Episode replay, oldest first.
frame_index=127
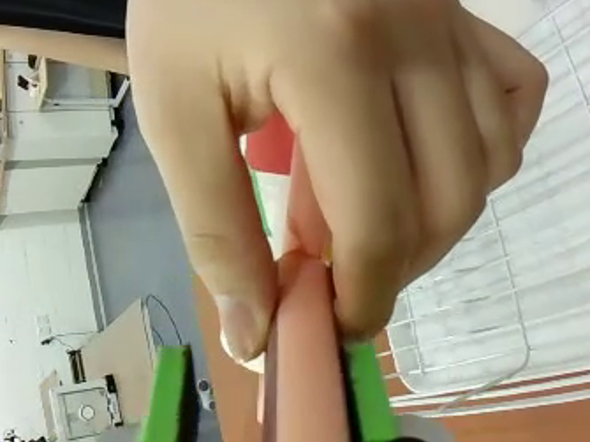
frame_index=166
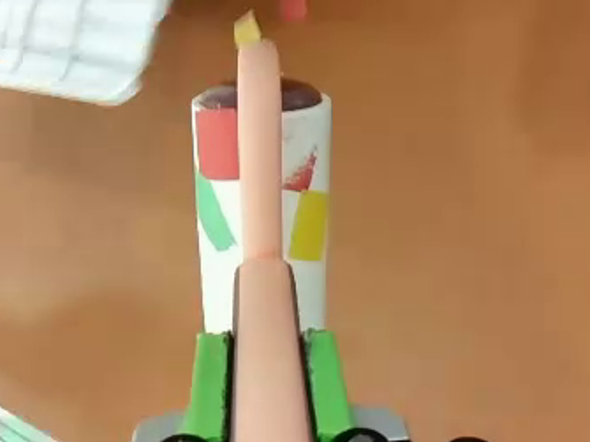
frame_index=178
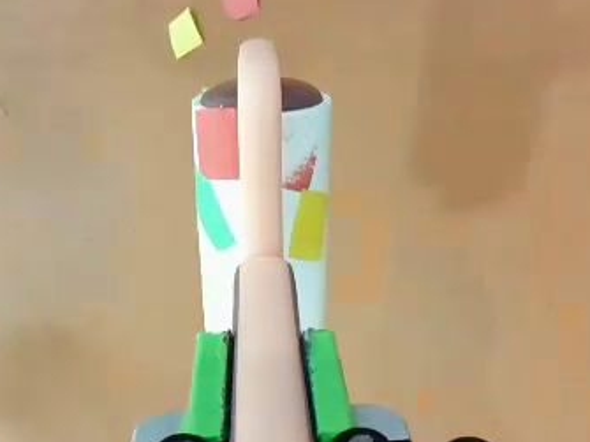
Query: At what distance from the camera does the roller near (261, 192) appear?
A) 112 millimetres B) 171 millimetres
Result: B
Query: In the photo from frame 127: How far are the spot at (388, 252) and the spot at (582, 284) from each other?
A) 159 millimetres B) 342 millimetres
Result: B
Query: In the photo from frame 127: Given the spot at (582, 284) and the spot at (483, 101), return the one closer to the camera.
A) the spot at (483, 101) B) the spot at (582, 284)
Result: A
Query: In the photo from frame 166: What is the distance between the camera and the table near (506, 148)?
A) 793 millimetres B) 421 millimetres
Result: B
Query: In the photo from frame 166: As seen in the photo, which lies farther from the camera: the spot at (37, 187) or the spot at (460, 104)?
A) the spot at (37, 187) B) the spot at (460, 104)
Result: A
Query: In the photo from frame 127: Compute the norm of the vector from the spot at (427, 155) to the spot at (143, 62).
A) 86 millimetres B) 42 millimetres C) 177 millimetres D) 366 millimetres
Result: A
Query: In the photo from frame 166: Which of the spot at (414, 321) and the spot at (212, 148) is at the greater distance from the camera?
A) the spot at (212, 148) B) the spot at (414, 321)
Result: B
